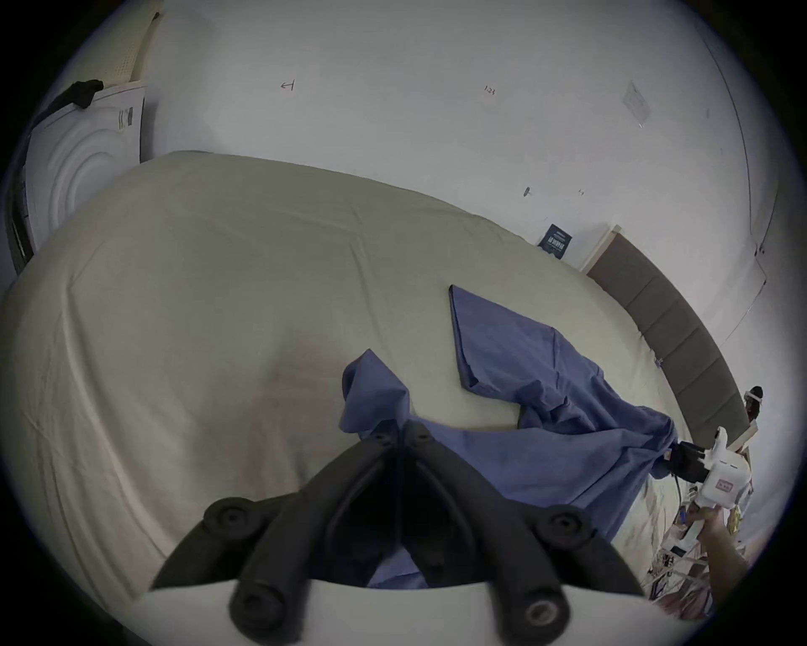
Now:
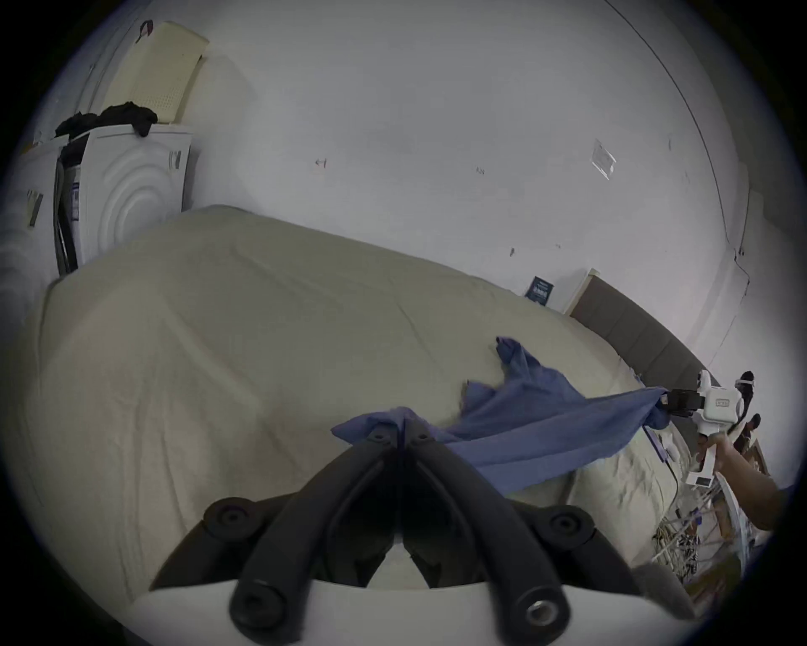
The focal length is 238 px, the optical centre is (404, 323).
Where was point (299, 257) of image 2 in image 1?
[236, 193]
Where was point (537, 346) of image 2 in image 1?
[554, 314]
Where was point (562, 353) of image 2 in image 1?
[582, 324]
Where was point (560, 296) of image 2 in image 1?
[578, 250]
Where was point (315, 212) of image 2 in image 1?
[283, 142]
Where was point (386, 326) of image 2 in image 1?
[317, 282]
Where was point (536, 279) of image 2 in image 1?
[553, 227]
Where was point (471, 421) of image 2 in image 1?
hidden
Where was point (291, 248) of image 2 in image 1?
[233, 184]
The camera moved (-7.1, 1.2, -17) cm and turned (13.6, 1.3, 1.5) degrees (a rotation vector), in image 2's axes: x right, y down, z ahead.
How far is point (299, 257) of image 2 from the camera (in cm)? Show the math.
Match in image 1: (236, 193)
Lens distortion: too large to triangulate
Depth by eye ≈ 54.6 cm
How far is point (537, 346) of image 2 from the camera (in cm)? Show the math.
Match in image 1: (554, 314)
Lens distortion: too large to triangulate
Depth by eye ≈ 62.1 cm
